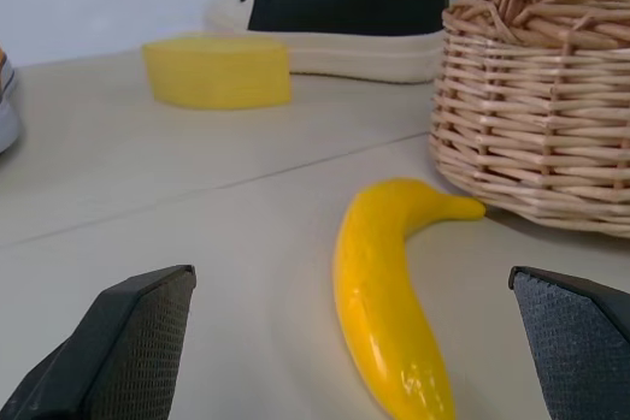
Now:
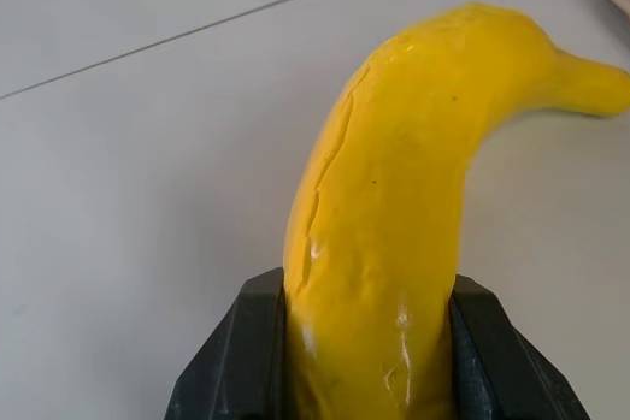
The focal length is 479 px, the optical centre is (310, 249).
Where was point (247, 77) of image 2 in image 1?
[254, 200]
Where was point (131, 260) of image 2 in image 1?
[194, 267]
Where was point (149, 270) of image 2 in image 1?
[203, 270]
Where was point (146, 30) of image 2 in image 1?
[202, 183]
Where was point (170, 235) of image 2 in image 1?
[213, 258]
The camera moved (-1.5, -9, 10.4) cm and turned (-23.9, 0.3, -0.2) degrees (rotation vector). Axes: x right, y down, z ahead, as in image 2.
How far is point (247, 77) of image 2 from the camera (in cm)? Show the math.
In image 1: (254, 200)
Lens distortion: small
With the camera's turn undone = (254, 200) rotated by (23.9, -0.3, 0.2) degrees = (244, -25)
Disparity in y = -25 - 77 = -102 px
Pixels from centre = -25 - 249 = -274 px
Depth = (focal length · move down - pixels from centre · move ahead) / disparity = (479 · (-9) - (-274) · 10.4) / (-102) = (-4311 - (-2849.6)) / (-102) = -1461.4 / (-102) = 14.3 cm
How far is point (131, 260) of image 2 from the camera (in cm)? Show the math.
In image 1: (194, 267)
Lens distortion: small
With the camera's turn undone = (194, 267) rotated by (23.9, -0.3, 0.2) degrees = (183, 57)
Disparity in y = 57 - 260 = -203 px
Pixels from centre = 57 - 249 = -192 px
Depth = (focal length · move down - pixels from centre · move ahead) / disparity = (479 · (-9) - (-192) · 10.4) / (-203) = (-4311 - (-1996.8)) / (-203) = -2314.2 / (-203) = 11.4 cm
